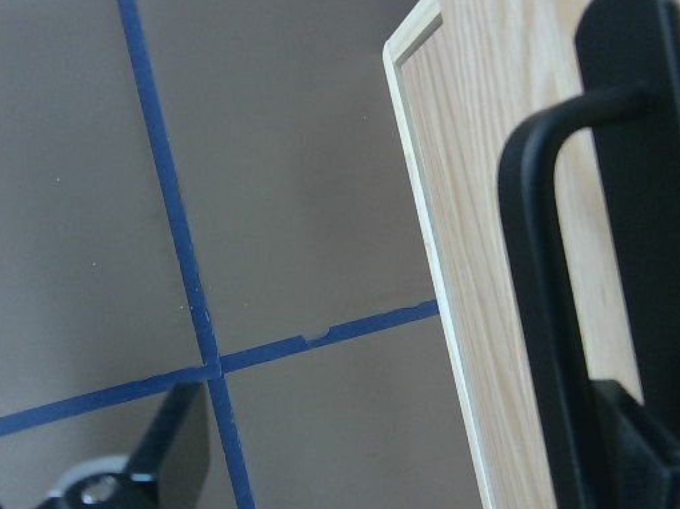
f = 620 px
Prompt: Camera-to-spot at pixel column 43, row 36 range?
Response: 33.6 centimetres

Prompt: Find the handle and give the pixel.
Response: column 551, row 332

